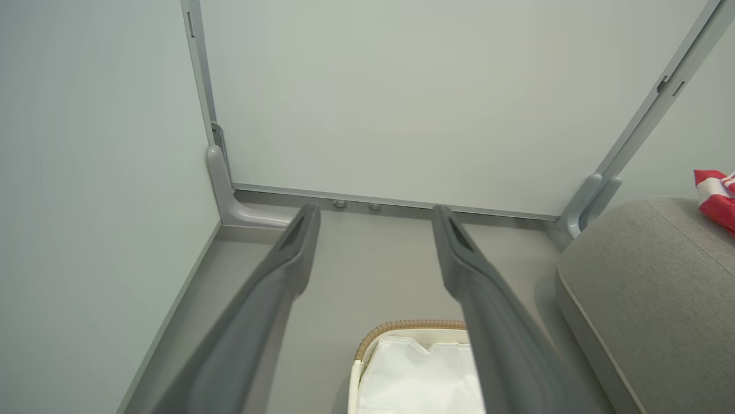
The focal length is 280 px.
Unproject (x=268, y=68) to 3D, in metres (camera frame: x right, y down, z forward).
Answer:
(-0.198, -0.251, 0.541)

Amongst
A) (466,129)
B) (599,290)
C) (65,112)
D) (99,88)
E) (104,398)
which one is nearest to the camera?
(65,112)

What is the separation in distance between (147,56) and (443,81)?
493mm

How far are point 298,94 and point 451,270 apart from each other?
569 millimetres

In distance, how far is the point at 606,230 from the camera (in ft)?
1.658

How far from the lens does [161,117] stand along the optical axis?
0.363 metres

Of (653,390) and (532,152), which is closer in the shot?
(653,390)

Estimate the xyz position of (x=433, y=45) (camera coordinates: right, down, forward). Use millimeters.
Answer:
(122, -288, 530)

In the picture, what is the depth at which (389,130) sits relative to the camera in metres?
0.634

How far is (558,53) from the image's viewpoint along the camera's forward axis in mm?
549

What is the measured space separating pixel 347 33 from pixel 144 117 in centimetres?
35.9

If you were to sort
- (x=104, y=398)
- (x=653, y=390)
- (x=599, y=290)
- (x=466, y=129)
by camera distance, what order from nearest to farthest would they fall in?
(x=104, y=398), (x=653, y=390), (x=599, y=290), (x=466, y=129)

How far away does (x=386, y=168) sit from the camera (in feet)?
2.287

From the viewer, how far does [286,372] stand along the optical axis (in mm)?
465

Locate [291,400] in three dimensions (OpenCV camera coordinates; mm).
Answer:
(-125, 326, 434)

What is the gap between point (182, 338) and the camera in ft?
1.570

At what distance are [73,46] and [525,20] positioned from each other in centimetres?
64.7

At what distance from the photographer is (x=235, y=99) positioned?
573 mm

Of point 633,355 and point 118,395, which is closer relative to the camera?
point 118,395

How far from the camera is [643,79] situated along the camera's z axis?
1.930ft

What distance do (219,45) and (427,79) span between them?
40.5 cm

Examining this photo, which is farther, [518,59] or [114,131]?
[518,59]

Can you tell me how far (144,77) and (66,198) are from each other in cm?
16.6
